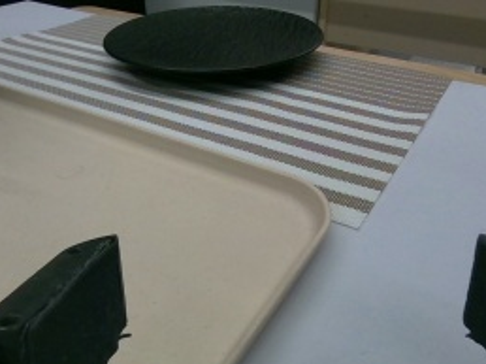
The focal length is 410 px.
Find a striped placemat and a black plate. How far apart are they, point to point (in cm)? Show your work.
Striped placemat: pixel (324, 121), depth ~ 29.9 cm
Black plate: pixel (208, 40), depth ~ 41.7 cm
Gap in the image plane ~ 15.1 cm
Depth gap = 41.7 - 29.9 = 11.8 cm
Distance = sqrt(gap in the image plane**2 + depth gap**2) = sqrt(15.1**2 + 11.8**2) = 19.2 cm
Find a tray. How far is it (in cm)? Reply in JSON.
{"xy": [49, 176], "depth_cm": 23.8}
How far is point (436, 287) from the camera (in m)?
0.18
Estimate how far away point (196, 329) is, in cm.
15.8
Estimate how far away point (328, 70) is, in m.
0.38
